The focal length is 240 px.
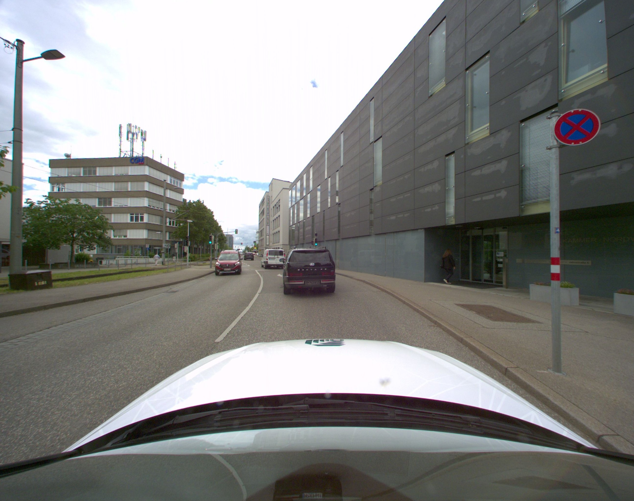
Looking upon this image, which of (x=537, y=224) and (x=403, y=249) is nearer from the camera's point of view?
(x=537, y=224)

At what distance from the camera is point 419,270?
41.2 ft

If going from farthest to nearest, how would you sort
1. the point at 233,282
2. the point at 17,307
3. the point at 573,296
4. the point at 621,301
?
the point at 233,282 → the point at 573,296 → the point at 17,307 → the point at 621,301

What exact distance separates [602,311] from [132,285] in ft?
53.7

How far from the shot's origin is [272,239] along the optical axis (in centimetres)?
6065

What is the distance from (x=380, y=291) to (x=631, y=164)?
7103mm

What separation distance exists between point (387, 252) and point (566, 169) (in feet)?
29.9

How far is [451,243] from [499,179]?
187 inches

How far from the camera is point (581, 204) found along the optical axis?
21.6 feet

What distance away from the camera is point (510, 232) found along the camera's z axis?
1088 cm

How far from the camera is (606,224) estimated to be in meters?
8.30

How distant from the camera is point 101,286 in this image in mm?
10232

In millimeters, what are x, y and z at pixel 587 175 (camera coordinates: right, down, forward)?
(7283, -1976, 6487)

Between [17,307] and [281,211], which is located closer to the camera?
[17,307]

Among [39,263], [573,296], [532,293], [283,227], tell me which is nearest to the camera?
[532,293]

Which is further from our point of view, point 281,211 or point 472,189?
point 281,211

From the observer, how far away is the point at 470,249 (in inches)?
494

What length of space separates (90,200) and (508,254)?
71.0 metres

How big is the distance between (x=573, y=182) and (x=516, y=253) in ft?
15.6

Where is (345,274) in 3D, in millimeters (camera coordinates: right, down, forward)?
(1614, 1657, 15603)

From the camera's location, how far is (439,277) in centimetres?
1254

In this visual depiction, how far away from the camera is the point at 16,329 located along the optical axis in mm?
5063

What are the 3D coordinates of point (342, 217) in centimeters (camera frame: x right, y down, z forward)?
(184, -281, 2131)
